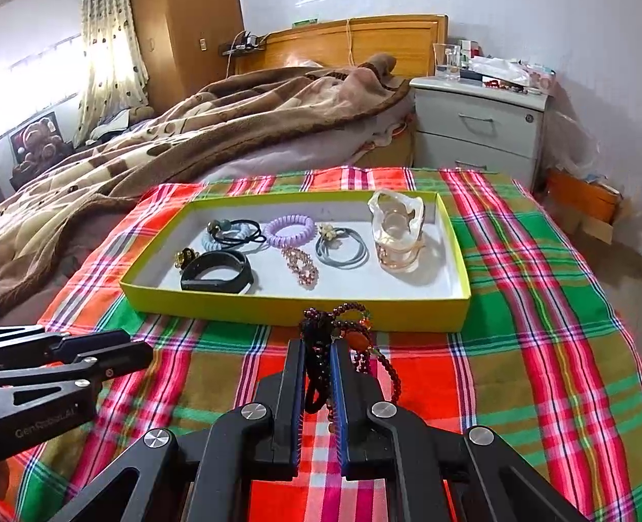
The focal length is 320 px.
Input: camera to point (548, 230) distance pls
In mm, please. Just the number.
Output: 275
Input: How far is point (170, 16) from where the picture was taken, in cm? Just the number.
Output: 135.8
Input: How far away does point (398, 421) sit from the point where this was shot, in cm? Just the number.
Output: 7.1
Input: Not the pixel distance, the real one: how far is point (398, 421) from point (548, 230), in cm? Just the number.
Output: 31.3
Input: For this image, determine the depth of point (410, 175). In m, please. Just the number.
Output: 0.389
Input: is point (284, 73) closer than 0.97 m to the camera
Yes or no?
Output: No.
